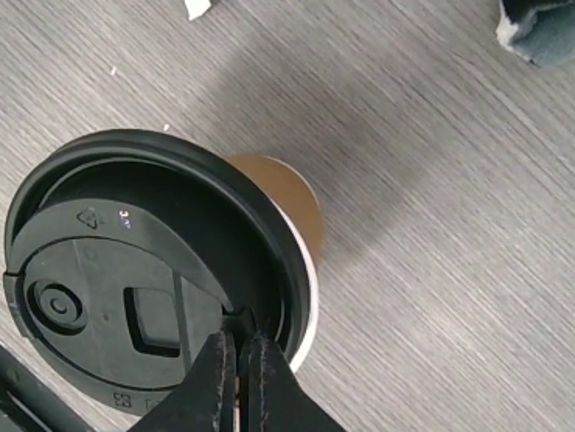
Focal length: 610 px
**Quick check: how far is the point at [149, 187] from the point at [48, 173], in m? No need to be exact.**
0.03 m

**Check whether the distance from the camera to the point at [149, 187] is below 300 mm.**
Yes

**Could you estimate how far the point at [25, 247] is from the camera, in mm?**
152 mm

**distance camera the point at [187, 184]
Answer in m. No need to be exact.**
0.15 m

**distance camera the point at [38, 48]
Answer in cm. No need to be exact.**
29 cm

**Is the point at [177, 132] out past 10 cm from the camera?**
Yes

